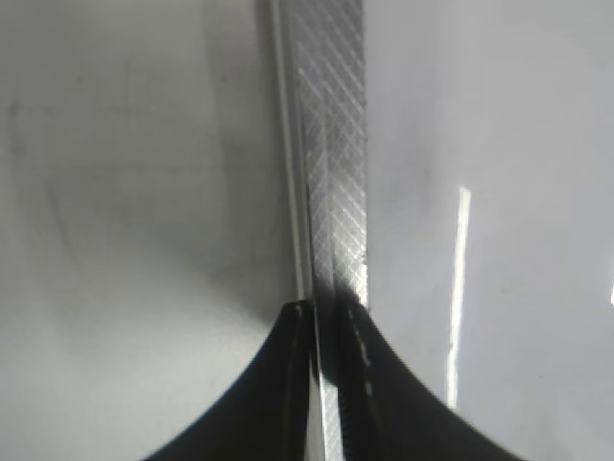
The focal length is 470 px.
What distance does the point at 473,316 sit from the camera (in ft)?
0.440

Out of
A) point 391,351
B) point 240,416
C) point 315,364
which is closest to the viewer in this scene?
point 240,416

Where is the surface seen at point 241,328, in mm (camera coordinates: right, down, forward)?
(-16, 28, 116)

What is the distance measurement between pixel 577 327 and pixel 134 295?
132 millimetres

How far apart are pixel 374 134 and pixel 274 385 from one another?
0.056 metres

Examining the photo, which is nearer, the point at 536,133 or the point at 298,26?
the point at 298,26

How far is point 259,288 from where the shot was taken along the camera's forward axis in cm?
11.3

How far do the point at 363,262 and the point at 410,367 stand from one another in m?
0.044

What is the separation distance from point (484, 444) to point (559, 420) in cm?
12.9

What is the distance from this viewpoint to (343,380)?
0.103 metres

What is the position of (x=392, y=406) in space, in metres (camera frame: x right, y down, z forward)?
(0.014, 0.030, 0.075)

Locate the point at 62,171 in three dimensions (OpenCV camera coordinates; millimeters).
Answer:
(-47, -8, 91)

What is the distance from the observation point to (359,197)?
10.6 centimetres

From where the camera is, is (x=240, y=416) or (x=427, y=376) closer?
(x=240, y=416)

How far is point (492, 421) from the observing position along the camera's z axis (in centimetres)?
15.7

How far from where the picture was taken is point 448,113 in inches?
4.24

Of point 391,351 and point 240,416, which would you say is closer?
point 240,416

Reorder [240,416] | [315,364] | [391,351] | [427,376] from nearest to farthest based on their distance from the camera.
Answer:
[240,416] < [391,351] < [315,364] < [427,376]

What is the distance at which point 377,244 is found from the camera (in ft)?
0.376

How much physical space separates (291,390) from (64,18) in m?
0.077

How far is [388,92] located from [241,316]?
6.2 centimetres

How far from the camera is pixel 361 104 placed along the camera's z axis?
9.8cm

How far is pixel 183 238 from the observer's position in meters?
0.103
